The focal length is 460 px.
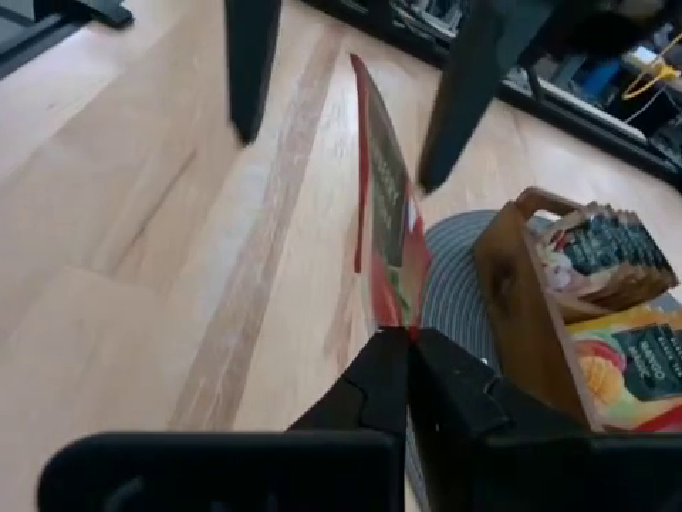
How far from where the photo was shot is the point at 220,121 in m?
0.333

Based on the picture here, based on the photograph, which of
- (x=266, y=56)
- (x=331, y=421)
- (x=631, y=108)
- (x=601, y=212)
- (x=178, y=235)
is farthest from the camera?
(x=631, y=108)

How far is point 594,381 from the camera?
244 mm

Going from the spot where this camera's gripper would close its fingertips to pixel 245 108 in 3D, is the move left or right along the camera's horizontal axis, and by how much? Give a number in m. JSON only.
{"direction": "left", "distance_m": 0.041}

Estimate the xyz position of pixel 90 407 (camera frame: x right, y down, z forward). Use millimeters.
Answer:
(-97, 58, 182)

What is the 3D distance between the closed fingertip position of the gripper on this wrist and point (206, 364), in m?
0.131

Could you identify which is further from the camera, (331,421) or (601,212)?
(601,212)

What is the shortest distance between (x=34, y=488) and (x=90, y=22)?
32.7 cm

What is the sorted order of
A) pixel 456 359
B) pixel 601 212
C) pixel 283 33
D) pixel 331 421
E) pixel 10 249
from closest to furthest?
pixel 331 421
pixel 456 359
pixel 10 249
pixel 601 212
pixel 283 33

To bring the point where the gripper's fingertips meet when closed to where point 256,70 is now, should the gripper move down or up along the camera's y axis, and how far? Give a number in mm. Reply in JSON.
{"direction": "up", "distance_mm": 68}

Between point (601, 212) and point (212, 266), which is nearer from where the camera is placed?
point (212, 266)

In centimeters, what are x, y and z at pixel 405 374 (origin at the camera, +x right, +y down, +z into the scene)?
(1.1, 2.0, 7.8)

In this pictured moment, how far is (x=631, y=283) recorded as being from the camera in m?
0.266

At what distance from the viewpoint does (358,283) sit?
281 millimetres

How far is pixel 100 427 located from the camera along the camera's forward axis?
179 mm

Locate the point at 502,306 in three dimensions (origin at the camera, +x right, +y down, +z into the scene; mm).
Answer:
(103, 32, 292)

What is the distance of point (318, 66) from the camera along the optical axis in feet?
1.490

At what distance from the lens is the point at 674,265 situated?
0.479m

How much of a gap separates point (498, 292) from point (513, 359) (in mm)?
49

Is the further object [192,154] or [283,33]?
[283,33]

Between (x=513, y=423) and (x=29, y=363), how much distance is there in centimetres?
19.0

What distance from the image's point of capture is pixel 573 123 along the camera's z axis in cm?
61.1

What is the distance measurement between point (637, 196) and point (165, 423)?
0.601m

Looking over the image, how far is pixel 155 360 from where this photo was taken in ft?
0.667

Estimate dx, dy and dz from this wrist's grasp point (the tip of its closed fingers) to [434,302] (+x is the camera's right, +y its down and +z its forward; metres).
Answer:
(0.044, 0.010, 0.186)

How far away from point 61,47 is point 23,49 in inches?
0.91

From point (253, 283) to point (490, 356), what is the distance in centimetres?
15.0
